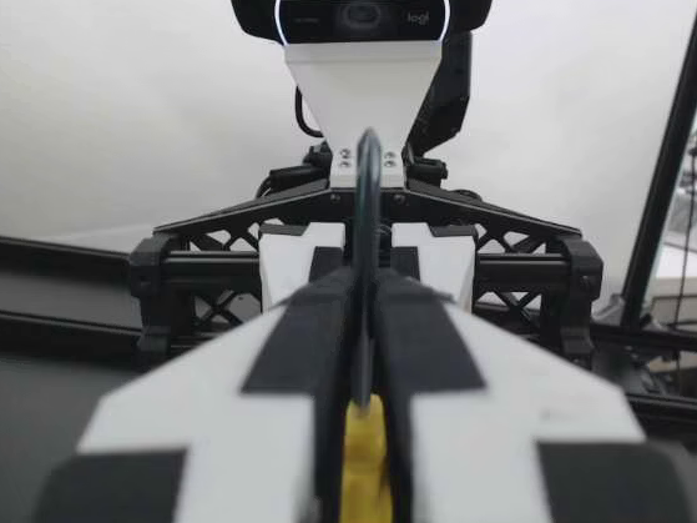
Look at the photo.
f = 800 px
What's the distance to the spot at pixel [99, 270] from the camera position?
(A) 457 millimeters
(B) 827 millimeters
(B) 827 millimeters
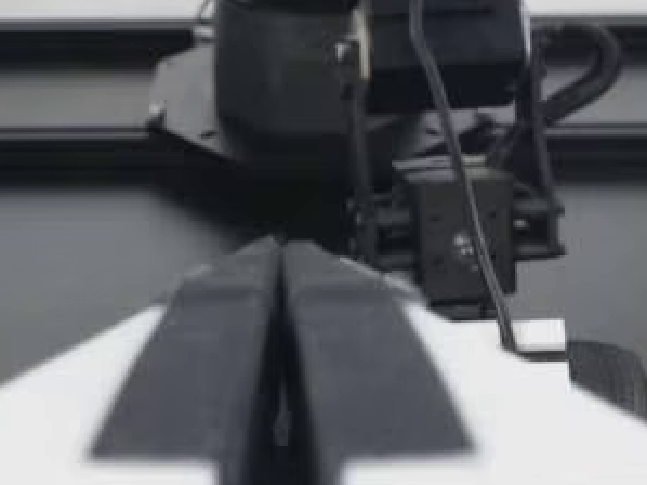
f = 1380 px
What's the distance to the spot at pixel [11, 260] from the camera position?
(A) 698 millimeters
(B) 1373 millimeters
(A) 698 millimeters
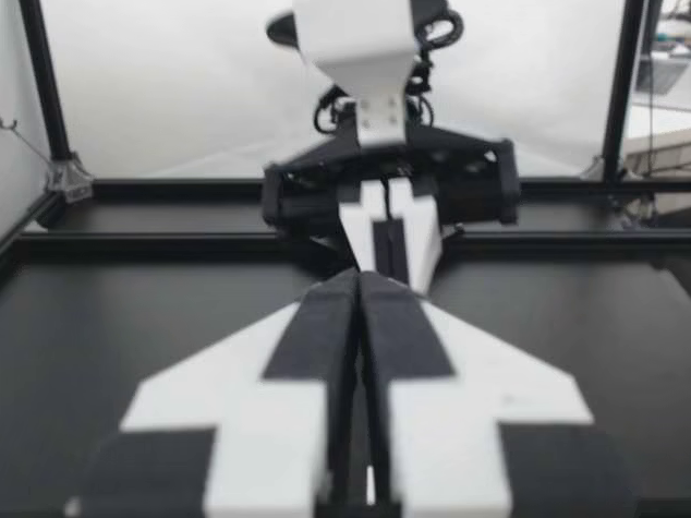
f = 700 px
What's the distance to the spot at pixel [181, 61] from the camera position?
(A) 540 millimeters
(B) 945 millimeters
(B) 945 millimeters
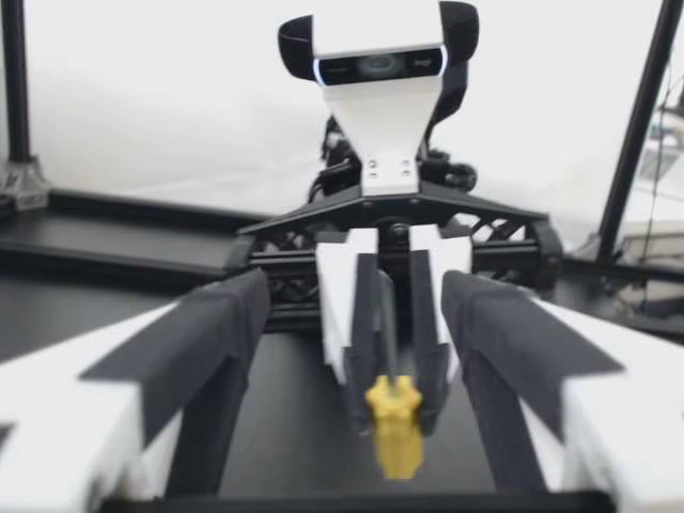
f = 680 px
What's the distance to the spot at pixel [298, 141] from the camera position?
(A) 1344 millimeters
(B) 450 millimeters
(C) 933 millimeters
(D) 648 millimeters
(C) 933 millimeters
